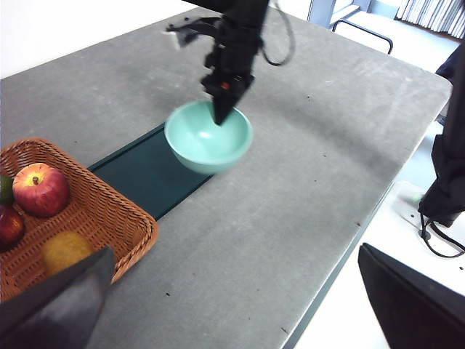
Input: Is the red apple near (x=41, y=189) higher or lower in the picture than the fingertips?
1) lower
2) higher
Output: 2) higher
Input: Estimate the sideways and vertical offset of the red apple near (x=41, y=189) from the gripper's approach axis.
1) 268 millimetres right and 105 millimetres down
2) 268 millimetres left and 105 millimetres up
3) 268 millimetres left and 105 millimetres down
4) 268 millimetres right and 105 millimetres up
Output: 3) 268 millimetres left and 105 millimetres down
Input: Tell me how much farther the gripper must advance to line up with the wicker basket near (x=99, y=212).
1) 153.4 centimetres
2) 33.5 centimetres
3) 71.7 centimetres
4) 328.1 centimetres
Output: 2) 33.5 centimetres
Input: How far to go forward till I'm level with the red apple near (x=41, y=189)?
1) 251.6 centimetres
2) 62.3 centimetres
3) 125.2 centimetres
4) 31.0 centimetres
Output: 4) 31.0 centimetres
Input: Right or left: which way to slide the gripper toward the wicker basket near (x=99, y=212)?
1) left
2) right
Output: 1) left
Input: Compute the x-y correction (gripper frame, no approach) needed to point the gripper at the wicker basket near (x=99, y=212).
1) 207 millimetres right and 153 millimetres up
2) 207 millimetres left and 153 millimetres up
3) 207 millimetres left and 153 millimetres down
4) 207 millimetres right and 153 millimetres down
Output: 3) 207 millimetres left and 153 millimetres down
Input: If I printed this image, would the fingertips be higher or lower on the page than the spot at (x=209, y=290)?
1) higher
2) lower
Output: 1) higher
